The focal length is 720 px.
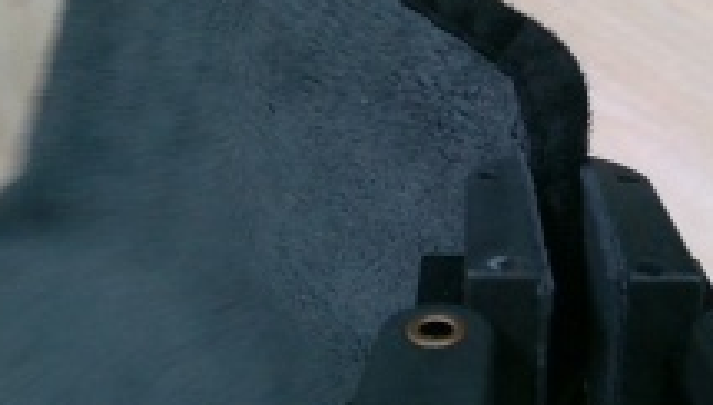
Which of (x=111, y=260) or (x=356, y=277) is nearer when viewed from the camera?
(x=356, y=277)

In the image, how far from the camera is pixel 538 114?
105mm

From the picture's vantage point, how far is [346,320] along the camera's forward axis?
18.2cm

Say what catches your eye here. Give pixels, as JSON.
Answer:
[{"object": "towel", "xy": [240, 127]}]

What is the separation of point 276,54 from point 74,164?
0.103 metres

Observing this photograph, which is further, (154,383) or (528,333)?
(154,383)

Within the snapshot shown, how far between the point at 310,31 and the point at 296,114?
0.021 m

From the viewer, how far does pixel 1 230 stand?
25.9cm

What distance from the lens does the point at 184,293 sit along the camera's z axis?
223mm

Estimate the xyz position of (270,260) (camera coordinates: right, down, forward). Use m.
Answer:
(-0.022, 0.015, 0.201)

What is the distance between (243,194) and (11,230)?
99mm

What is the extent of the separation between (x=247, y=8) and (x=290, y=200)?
1.90 inches

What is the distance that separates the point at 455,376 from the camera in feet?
0.209

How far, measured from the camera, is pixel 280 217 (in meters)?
0.193

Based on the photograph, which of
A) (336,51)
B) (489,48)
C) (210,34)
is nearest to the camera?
(489,48)

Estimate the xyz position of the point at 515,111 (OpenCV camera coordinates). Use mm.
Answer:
(25, -14, 111)

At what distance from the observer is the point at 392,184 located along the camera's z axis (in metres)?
0.155

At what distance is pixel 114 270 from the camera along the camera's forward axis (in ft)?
0.774
